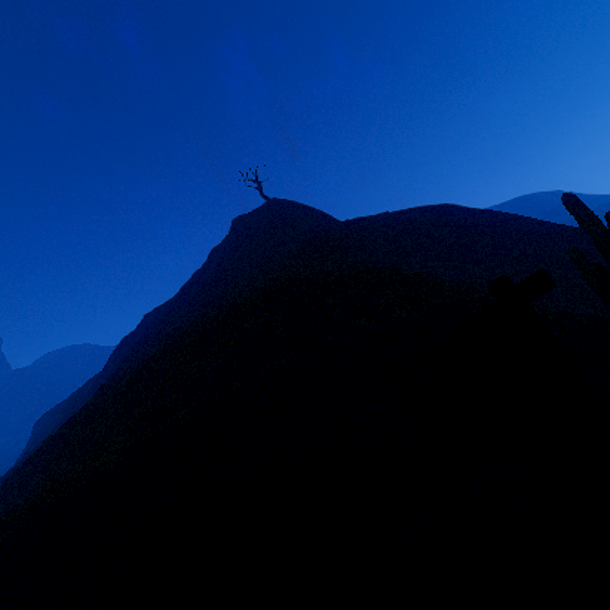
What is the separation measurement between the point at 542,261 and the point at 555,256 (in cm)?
89

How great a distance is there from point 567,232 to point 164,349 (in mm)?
24205

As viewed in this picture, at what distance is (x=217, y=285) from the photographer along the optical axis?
35.0m

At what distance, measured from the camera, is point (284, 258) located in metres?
25.0

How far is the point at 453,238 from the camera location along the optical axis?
1192 inches

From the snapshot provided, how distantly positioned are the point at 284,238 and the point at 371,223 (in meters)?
7.40

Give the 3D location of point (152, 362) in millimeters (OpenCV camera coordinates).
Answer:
(-5540, 1997, 16759)

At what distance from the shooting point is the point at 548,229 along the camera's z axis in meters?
29.8

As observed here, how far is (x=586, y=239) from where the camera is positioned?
27993 mm

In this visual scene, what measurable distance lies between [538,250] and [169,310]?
88.1 ft

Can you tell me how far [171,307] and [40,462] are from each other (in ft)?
61.4

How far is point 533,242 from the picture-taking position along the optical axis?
29117 millimetres

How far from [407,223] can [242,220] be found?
1580 cm

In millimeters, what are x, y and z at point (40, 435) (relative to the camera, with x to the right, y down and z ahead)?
(-35312, 17104, 61596)

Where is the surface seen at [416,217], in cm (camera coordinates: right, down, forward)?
(712, -595, 3183)

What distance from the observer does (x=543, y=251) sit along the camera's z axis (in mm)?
27162

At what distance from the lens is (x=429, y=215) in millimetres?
31697

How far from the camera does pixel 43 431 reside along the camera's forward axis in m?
62.1
